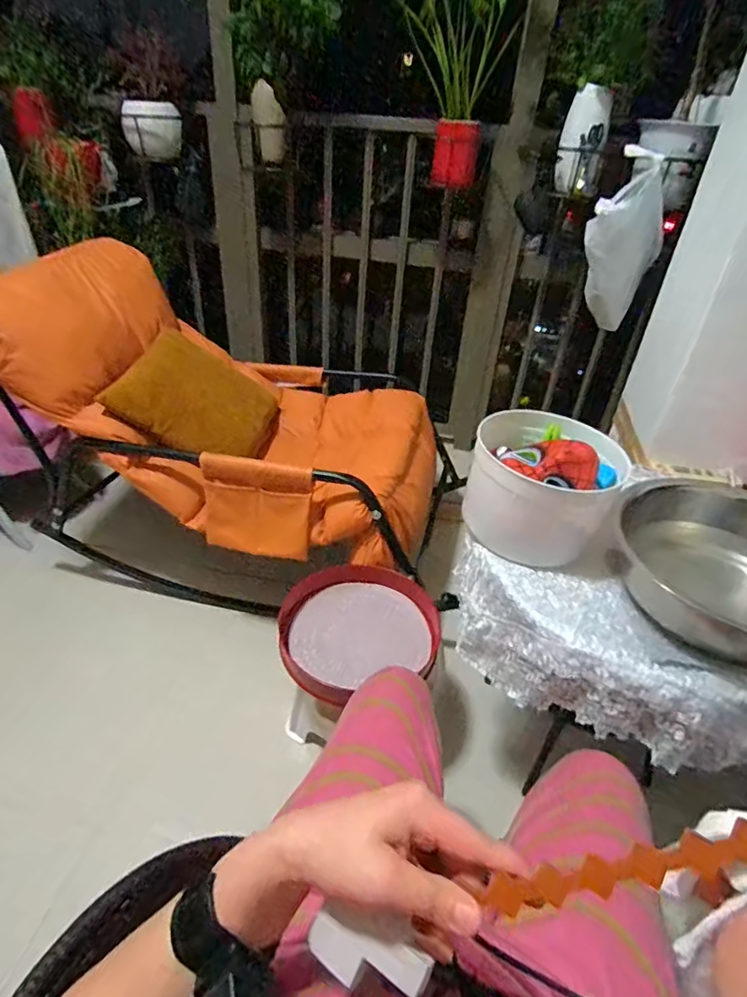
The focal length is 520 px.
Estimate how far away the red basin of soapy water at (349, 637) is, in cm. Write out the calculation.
Opposite edges: (278, 637), (441, 637)
True size ≈ 35.9 cm
Size in the image = 441 − 278 = 163 px
Distance = focal length × true size ÷ size in the image = 520 × 35.9 ÷ 163 = 114.5 cm
